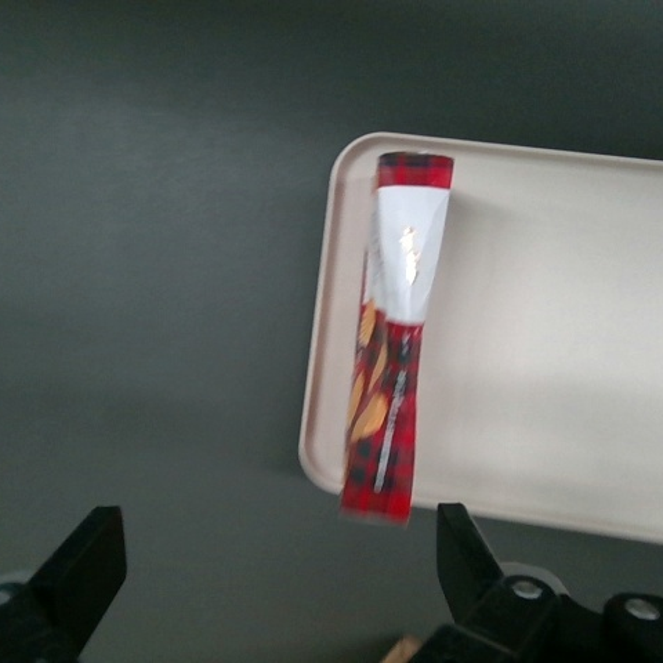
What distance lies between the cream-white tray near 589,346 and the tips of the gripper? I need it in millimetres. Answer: 305mm
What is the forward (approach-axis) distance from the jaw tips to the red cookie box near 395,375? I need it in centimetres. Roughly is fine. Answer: 14cm
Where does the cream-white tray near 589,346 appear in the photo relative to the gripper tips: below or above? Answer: above
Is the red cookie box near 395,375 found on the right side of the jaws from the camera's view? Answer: yep
